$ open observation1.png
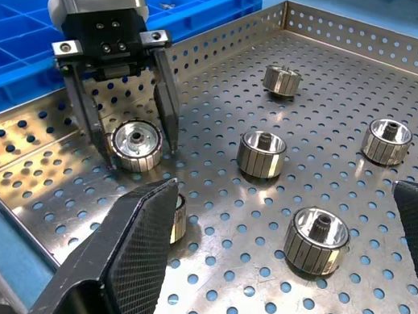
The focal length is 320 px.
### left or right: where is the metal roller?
right

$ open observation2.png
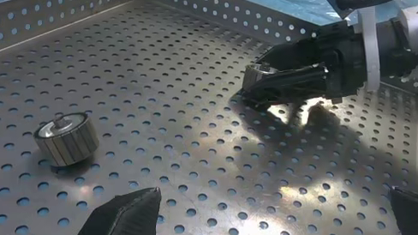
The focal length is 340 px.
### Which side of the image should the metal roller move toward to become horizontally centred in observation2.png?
right

